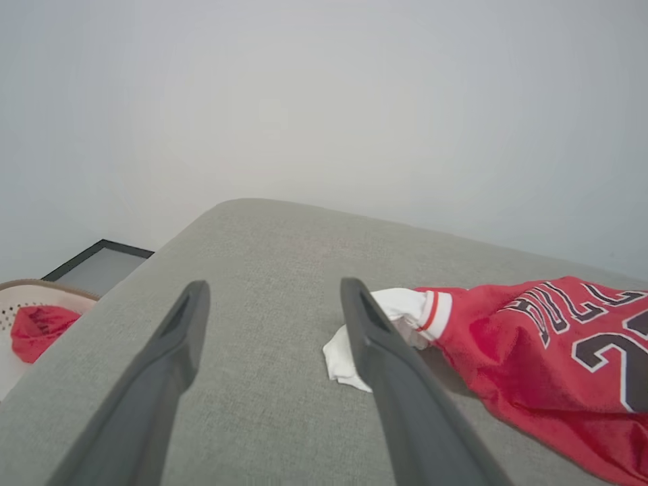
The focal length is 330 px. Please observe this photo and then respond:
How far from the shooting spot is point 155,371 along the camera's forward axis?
2.65 inches

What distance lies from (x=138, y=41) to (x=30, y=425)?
77.2 centimetres

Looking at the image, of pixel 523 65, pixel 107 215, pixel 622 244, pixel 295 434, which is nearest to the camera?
pixel 295 434

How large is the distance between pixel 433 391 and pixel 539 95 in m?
0.732

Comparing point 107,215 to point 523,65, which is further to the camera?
point 107,215

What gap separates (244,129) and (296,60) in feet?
0.605

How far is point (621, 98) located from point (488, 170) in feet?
0.754

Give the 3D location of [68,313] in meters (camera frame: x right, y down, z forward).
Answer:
(-0.501, 0.138, 0.580)

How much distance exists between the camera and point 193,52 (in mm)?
682

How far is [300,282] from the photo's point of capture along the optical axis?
1.224 feet

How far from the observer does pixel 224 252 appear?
1.360 ft

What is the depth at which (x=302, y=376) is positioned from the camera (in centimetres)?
27.0

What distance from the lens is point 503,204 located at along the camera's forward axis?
2.416 ft

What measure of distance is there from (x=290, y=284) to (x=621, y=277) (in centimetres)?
49.4

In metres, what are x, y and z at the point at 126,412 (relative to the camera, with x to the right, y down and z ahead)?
(-0.038, 0.033, 0.058)

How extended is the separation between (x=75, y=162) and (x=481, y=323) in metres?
1.022

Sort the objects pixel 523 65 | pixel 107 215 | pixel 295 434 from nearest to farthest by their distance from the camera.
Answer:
pixel 295 434 → pixel 523 65 → pixel 107 215

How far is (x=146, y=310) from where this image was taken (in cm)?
31.1

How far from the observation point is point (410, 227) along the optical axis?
1.832 ft

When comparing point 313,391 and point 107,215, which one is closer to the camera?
point 313,391

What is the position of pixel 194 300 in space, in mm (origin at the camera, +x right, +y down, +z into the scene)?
(-37, 16, 91)

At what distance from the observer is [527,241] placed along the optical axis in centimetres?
76.6

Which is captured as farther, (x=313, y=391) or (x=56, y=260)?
(x=56, y=260)
